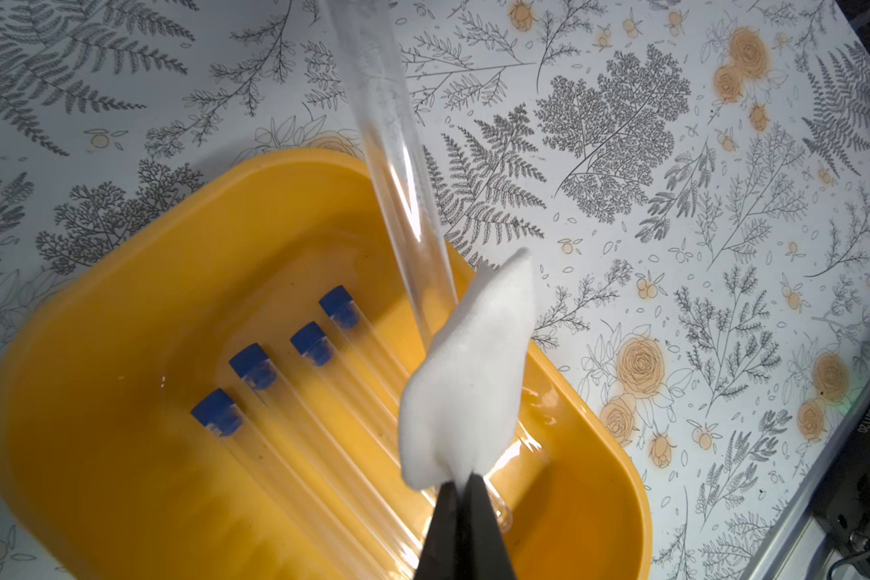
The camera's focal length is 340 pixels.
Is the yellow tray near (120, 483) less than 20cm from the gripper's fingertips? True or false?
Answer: True.
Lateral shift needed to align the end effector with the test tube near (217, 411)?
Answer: For the test tube near (217, 411): 11.6cm to the left.
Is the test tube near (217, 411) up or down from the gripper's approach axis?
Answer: In the end effector's frame, pointing straight at the test tube near (217, 411) requires the gripper to move down.
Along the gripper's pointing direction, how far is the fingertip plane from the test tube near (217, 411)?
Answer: 6.0cm ahead.
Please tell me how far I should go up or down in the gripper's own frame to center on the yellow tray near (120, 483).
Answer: For the arm to point straight at the yellow tray near (120, 483), its up/down shift in gripper coordinates is 3.1cm down.
